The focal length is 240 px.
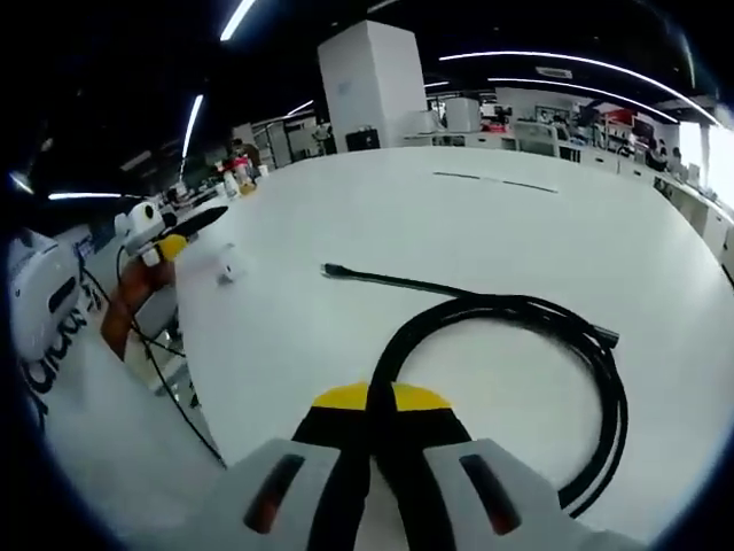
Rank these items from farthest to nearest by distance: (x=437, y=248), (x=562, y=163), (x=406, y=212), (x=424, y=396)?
(x=562, y=163) → (x=406, y=212) → (x=437, y=248) → (x=424, y=396)

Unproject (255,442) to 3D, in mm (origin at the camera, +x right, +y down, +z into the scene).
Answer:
(-75, 98, 106)

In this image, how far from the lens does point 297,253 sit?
302 millimetres

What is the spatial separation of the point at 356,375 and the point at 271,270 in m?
0.19

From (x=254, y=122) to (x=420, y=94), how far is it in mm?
5136

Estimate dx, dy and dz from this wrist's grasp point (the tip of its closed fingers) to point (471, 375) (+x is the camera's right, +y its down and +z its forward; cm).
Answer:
(4.2, 0.1, -0.2)

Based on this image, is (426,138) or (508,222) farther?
(426,138)

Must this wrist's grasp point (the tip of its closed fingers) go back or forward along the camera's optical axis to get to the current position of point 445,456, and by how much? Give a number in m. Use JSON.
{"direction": "back", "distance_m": 0.074}

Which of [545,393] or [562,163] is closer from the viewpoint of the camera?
[545,393]

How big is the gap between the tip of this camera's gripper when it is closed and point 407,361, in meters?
0.02

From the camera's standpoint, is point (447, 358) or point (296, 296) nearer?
point (447, 358)

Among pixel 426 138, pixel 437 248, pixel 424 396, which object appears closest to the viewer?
pixel 424 396

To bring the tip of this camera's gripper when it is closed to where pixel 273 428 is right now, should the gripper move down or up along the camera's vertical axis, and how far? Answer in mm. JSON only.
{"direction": "down", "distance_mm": 34}

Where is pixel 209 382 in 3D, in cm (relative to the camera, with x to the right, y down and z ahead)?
(-13.7, 8.3, 14.5)

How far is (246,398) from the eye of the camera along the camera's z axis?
0.13 metres

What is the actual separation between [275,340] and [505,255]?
8.82 inches

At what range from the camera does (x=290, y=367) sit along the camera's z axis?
0.502 feet

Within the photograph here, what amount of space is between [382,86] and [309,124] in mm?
4450

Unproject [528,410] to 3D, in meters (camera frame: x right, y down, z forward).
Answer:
(0.079, 0.070, 0.098)

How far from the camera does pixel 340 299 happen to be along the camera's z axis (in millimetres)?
208

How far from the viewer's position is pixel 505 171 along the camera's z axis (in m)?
0.50

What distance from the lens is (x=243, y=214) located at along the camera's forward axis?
61.2cm

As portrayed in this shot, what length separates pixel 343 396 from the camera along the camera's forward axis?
96mm

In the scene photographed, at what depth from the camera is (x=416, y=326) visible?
15.7cm

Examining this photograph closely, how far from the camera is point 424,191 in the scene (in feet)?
1.41

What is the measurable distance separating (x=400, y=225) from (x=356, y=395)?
249 mm

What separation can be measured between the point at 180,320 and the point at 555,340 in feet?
1.24
